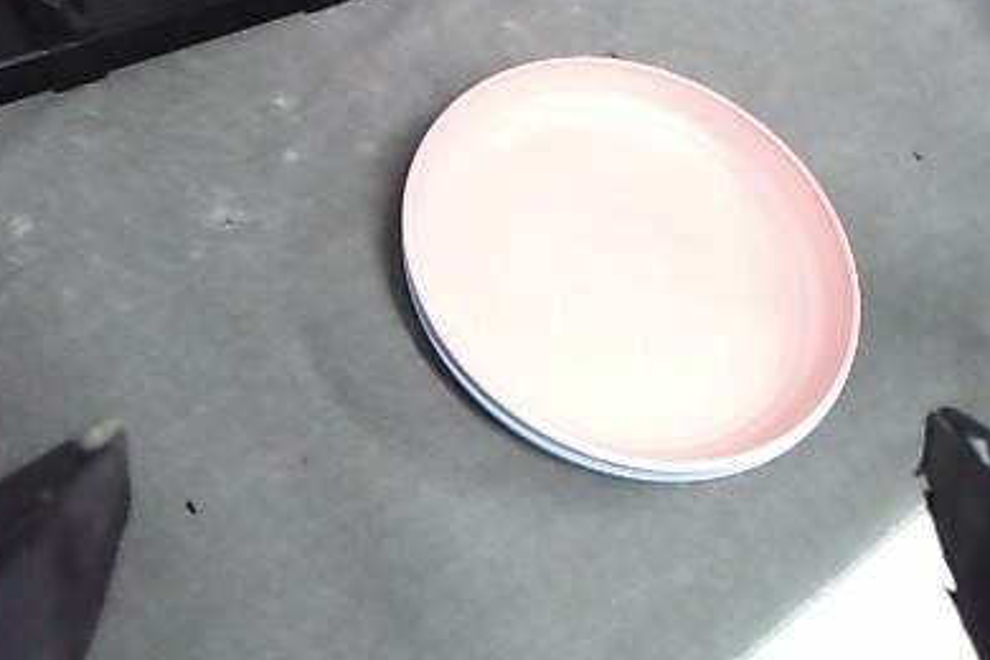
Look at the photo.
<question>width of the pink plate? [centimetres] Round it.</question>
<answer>20 centimetres</answer>
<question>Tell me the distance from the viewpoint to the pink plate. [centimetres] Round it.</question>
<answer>51 centimetres</answer>
